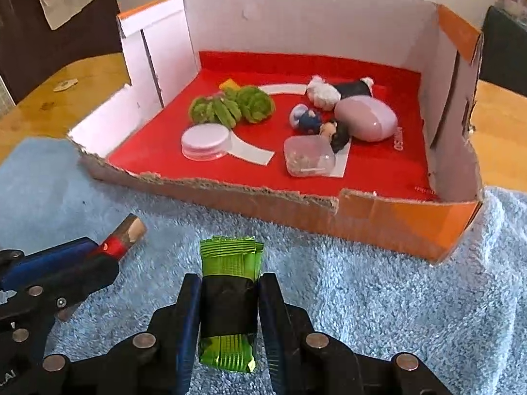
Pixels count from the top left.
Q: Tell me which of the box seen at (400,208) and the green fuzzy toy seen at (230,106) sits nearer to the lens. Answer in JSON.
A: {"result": "box"}
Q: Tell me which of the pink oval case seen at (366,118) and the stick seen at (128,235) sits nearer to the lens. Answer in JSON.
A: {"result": "stick"}
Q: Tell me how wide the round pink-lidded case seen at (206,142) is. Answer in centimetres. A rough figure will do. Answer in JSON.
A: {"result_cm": 4}
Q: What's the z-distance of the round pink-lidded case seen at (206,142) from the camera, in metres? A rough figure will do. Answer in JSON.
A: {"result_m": 0.22}
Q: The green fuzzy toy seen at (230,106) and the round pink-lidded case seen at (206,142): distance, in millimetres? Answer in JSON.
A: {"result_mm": 43}
